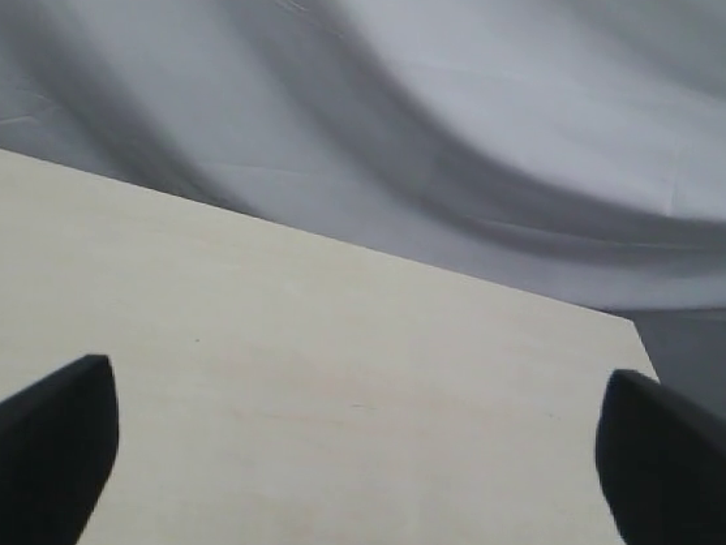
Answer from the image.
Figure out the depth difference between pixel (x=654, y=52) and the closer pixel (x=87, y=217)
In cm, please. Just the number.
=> 31.4
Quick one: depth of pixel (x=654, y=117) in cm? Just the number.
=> 90.5
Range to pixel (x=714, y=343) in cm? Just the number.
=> 122.1
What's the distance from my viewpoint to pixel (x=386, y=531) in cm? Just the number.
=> 44.1
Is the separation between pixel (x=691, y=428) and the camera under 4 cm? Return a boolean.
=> False
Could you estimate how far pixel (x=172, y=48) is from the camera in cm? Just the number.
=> 82.9
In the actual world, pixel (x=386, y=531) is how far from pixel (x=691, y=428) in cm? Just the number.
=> 37.8
